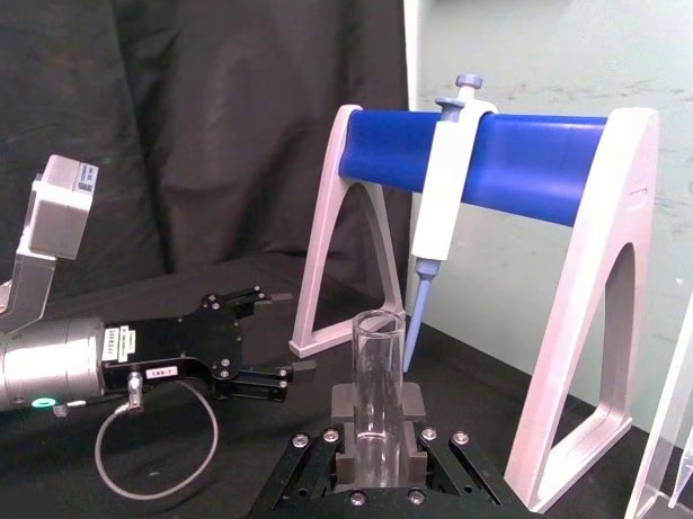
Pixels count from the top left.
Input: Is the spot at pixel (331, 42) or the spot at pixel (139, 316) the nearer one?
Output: the spot at pixel (139, 316)
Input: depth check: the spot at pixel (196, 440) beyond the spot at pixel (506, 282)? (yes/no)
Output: no
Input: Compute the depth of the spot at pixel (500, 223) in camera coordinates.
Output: 0.792 metres
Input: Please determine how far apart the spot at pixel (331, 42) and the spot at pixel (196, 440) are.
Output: 0.667 metres
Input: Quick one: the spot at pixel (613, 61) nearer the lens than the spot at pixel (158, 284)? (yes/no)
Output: yes
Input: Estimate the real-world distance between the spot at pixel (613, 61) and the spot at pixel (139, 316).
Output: 0.737 metres
